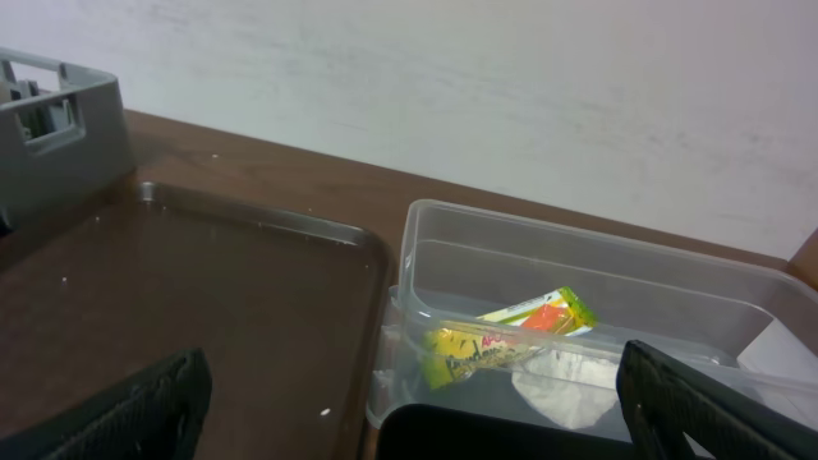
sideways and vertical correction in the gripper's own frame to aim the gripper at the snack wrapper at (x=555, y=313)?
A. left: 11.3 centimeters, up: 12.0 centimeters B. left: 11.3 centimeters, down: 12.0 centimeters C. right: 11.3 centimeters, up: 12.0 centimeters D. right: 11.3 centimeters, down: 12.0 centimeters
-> D
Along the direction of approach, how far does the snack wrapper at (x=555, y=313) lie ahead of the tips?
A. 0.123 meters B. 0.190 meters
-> B
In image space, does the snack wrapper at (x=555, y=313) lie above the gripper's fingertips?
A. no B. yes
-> B
